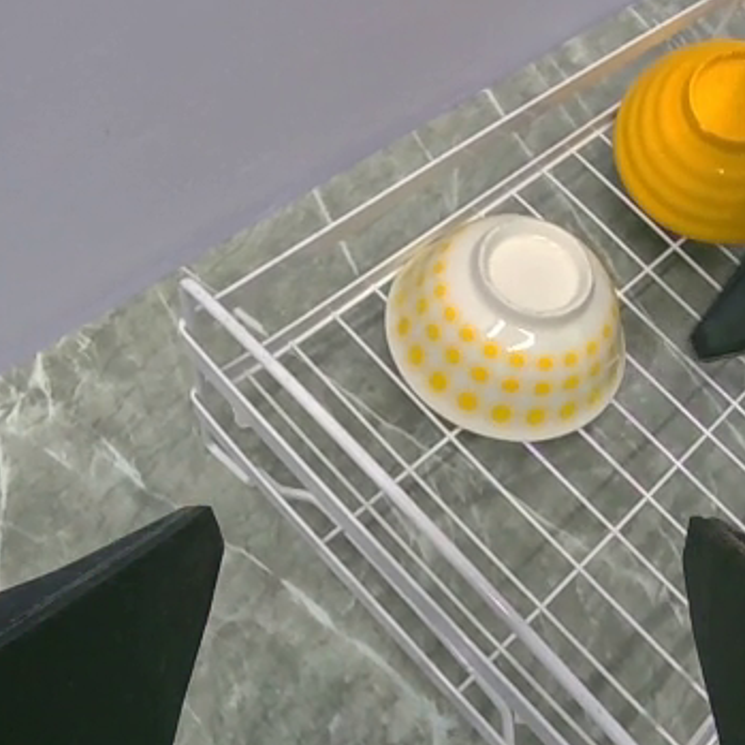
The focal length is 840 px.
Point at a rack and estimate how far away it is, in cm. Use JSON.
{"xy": [515, 564], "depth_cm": 41.8}
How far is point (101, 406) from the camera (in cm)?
40.3
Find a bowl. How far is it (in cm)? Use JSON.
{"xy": [500, 310], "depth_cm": 36.6}
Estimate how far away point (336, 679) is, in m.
0.375
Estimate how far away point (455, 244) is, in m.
0.381
